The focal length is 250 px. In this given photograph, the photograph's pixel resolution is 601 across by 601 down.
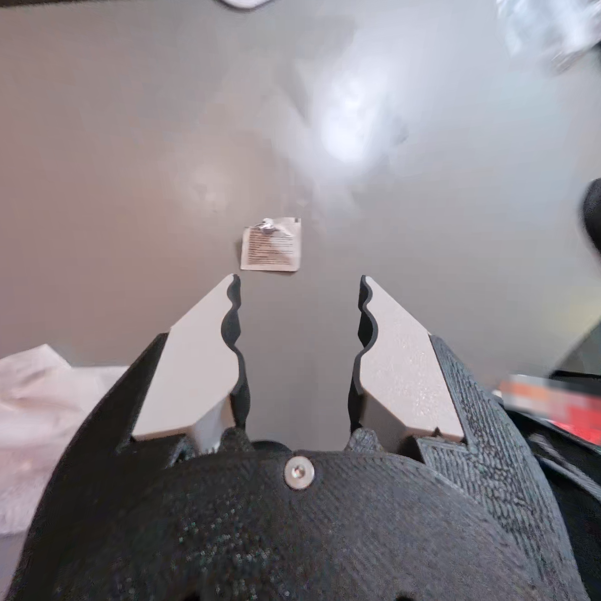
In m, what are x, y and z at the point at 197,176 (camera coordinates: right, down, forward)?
(-0.091, -0.109, 0.223)

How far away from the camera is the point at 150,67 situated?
217mm

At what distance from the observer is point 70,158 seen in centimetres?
19.3

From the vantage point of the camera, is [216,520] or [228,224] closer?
[216,520]

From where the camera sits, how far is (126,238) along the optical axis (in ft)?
0.658

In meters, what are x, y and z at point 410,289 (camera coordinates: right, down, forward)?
(0.126, -0.013, 0.289)

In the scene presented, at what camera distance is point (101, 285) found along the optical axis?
0.632 ft

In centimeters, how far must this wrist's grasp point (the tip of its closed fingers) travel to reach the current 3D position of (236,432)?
10.4

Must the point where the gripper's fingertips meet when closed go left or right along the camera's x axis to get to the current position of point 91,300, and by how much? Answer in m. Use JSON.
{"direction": "left", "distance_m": 0.157}

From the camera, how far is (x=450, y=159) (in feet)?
1.076

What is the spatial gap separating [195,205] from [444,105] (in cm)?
35.0

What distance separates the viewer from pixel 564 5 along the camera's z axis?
0.394 meters

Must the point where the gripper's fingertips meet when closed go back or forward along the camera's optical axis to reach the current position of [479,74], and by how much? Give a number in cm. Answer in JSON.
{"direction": "forward", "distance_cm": 20.7}

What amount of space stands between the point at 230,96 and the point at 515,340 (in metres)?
0.441

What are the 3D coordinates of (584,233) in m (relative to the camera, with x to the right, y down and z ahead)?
(0.460, -0.109, 0.408)

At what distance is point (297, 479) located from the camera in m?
0.052

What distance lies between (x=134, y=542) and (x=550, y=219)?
55.7 cm

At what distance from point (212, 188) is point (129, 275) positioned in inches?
4.02

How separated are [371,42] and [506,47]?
255mm

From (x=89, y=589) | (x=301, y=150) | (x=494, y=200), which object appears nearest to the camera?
(x=89, y=589)

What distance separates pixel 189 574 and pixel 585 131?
73.0cm

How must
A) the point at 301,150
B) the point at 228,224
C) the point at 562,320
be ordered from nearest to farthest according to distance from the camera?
the point at 228,224 → the point at 301,150 → the point at 562,320

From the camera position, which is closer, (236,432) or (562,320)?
(236,432)

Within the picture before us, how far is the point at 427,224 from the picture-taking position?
30.5 cm

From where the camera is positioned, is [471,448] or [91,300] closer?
[471,448]

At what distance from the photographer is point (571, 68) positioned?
0.440m

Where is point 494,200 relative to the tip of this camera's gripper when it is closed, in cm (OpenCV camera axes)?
(26.7, -12.4, 19.5)
